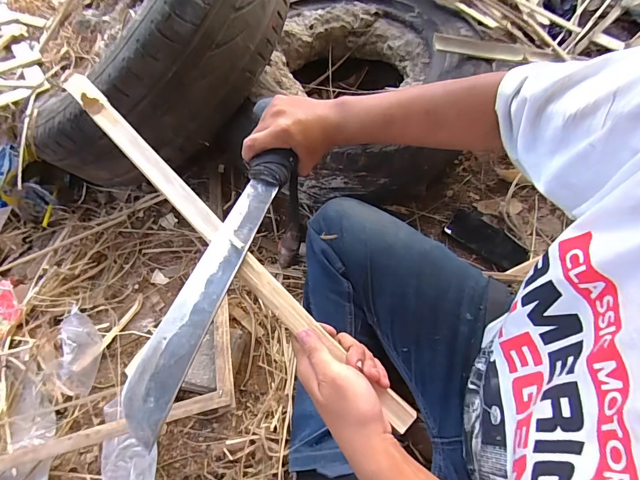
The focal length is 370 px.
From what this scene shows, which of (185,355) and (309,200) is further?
(309,200)

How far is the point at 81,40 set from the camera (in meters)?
0.698

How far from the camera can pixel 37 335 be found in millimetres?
626

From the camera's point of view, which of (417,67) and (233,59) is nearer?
(233,59)

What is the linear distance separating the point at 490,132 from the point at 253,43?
15.22 inches

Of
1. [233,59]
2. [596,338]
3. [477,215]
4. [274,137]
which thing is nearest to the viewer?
[596,338]

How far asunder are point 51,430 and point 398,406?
1.777 ft

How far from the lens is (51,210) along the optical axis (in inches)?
29.53

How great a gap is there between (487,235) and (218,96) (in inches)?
23.08

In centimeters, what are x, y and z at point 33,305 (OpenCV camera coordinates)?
(-49.1, 11.2, 62.6)

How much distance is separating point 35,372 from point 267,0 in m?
0.697

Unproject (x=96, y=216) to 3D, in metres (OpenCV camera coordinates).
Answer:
(-0.472, -0.050, 0.769)

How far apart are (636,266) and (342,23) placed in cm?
81.4

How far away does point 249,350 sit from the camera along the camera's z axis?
0.627 meters

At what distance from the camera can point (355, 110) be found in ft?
1.400

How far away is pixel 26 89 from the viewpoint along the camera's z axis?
68.0 centimetres

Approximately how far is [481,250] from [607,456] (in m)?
0.551

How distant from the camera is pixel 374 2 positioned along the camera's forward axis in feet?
2.821

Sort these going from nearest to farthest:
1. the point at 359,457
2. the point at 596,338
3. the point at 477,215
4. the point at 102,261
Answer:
the point at 596,338
the point at 359,457
the point at 102,261
the point at 477,215

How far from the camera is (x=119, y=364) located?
613 millimetres

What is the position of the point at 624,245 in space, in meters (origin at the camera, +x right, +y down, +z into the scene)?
(0.204, 0.004, 0.245)

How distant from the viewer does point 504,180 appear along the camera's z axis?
32.77 inches

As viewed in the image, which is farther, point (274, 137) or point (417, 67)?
point (417, 67)
